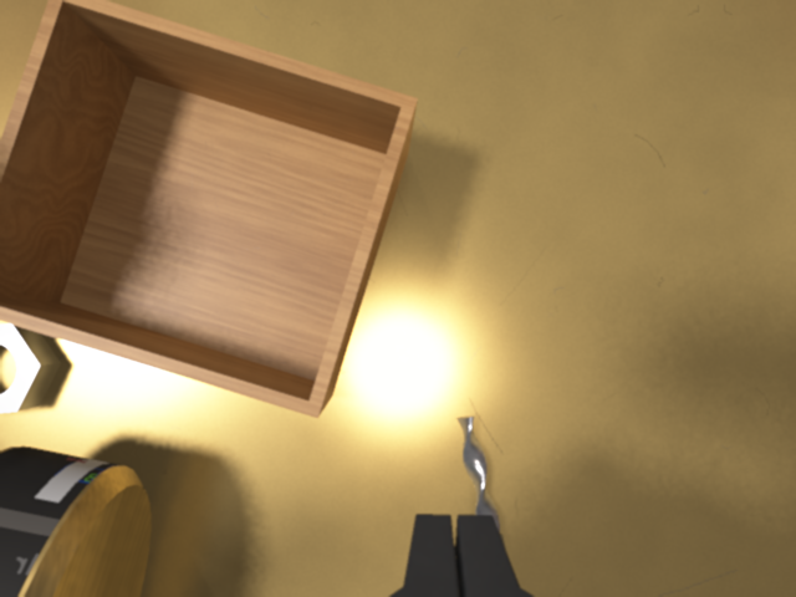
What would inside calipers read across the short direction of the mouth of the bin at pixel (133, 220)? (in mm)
75mm

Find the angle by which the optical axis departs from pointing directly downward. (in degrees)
3 deg

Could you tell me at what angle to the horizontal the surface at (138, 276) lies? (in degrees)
0 deg

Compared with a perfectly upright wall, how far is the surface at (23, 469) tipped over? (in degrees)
13 deg

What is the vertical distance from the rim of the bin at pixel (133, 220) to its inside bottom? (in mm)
50mm

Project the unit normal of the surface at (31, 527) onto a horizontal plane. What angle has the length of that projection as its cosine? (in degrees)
37 deg

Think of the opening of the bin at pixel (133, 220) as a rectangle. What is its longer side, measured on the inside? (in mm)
86mm

